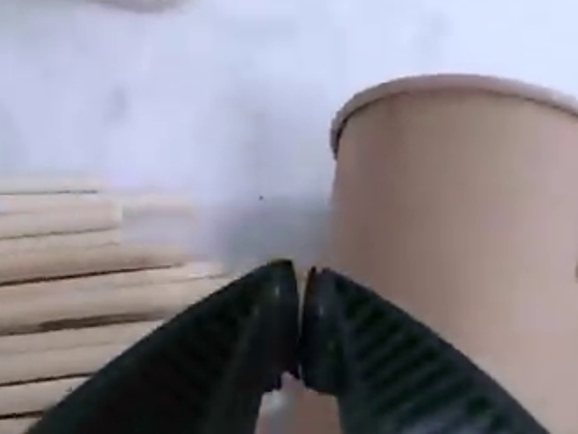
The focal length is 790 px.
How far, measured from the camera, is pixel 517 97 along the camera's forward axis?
0.483 ft

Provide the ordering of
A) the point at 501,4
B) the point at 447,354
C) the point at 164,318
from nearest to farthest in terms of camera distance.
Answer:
the point at 447,354 → the point at 164,318 → the point at 501,4

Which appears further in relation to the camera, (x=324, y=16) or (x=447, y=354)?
(x=324, y=16)

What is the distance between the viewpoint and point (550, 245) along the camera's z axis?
14.5cm

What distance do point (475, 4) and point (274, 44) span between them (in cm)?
7.4

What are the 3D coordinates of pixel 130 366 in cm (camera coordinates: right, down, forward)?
(-2.1, 2.0, 10.9)

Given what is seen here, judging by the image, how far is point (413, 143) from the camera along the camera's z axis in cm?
15.3

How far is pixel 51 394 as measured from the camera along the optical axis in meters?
0.170

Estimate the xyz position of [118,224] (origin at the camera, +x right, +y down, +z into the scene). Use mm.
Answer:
(-40, 2, 189)

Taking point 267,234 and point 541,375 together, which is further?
point 267,234

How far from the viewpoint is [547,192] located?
146mm

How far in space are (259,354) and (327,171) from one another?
0.337ft

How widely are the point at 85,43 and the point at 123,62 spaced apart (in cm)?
1.1

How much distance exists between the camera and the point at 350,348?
114mm

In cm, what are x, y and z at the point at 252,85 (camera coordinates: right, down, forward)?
(-1.0, -3.7, 22.0)

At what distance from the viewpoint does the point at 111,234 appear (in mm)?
187

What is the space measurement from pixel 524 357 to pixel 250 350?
0.054m

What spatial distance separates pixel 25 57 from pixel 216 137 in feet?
0.171

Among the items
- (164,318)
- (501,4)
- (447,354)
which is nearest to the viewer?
(447,354)

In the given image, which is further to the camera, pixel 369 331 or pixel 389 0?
pixel 389 0

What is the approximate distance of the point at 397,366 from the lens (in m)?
0.109

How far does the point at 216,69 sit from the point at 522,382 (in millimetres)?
122

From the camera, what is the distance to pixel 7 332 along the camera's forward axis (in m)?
0.175
